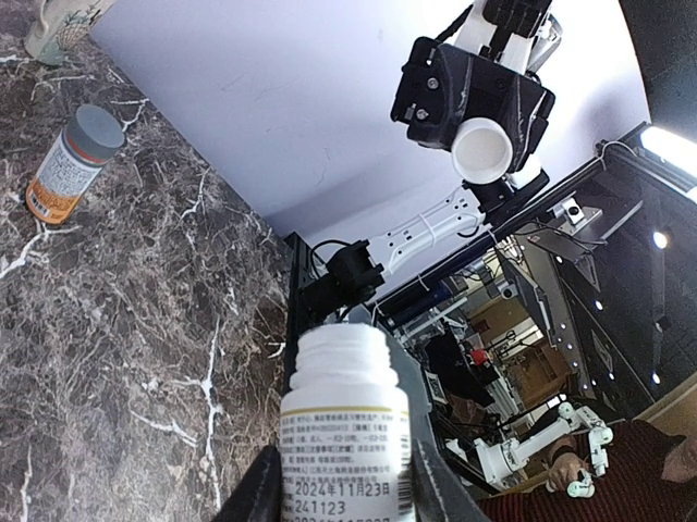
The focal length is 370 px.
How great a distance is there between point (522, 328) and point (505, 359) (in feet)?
1.48

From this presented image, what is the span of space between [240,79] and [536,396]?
5029mm

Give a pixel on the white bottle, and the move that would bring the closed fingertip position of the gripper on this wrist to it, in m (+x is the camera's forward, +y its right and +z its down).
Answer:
[347,419], offset (-0.015, -0.001, -0.020)

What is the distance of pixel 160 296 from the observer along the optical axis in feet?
1.20

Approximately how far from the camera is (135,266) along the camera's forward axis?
1.162ft

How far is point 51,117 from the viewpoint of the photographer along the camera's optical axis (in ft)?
1.08

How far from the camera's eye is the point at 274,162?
72.6 centimetres

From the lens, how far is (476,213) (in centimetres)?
55.4

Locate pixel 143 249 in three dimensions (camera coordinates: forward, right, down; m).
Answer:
(0.379, -0.219, -0.015)

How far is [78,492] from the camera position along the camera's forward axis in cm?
17.7

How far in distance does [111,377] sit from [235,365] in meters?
0.17

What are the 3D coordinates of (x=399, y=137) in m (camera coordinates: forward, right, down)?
(0.717, 0.120, -0.251)

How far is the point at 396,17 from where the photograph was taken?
0.58 meters

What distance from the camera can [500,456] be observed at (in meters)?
0.92

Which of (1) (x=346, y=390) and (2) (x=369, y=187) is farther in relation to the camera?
(2) (x=369, y=187)

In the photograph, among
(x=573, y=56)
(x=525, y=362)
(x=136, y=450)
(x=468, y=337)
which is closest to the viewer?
(x=136, y=450)

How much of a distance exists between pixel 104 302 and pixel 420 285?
72.5 cm

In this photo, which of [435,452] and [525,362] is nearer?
[435,452]
